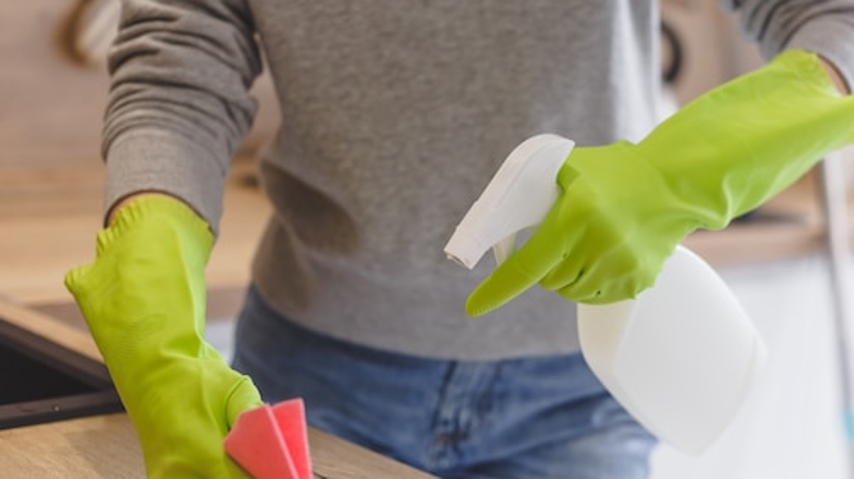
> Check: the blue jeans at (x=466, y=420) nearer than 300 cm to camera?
yes
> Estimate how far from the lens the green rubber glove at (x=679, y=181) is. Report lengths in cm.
145.1 cm
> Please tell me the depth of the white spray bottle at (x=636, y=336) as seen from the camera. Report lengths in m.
1.525 m
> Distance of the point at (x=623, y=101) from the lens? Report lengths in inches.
68.0 in
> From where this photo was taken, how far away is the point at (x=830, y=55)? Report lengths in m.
1.590 m
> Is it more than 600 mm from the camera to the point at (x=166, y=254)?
yes
